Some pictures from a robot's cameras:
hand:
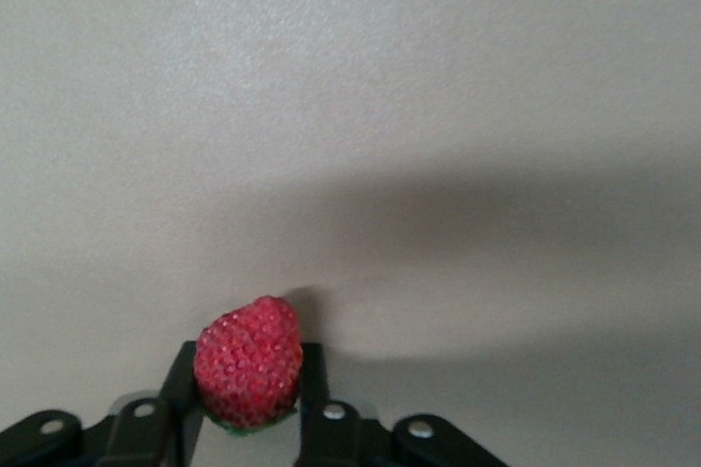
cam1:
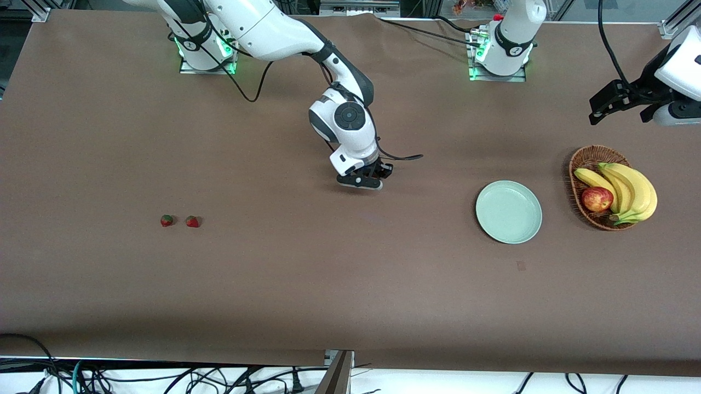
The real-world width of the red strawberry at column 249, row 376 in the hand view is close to 3 cm.
